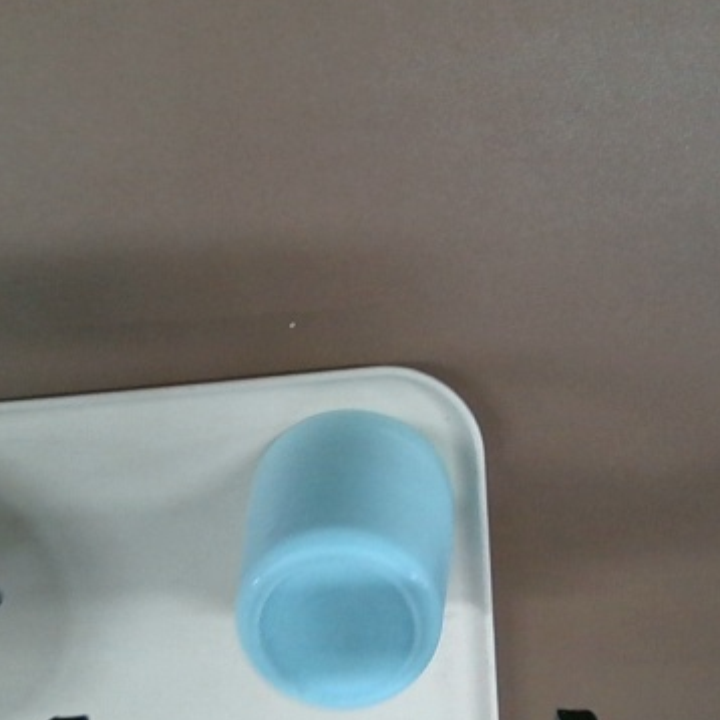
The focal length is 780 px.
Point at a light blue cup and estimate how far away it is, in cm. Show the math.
Location: (340, 568)
Opposite edges: (246, 546), (449, 572)
Span in the image = sqrt((449 - 246)^2 + (572 - 546)^2) = 205 px
True span ≈ 5.8 cm
Depth = focal length * true span / span in the image = 780 * 5.8 / 205 = 22.1 cm
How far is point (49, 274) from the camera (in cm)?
26.7
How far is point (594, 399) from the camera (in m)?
0.280
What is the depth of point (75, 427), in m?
0.282
